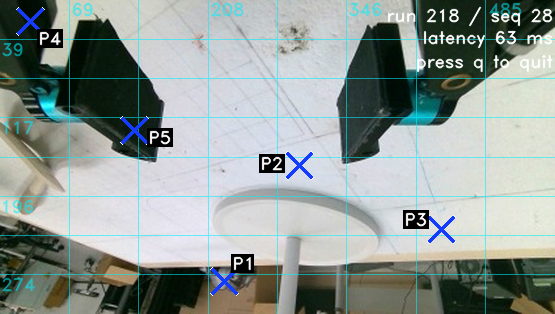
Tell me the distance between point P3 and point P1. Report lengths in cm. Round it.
244
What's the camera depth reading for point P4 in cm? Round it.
7
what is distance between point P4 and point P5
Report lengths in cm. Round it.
4
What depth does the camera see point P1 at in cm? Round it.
245
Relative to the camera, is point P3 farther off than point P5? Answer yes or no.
yes
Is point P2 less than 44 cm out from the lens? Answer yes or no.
yes
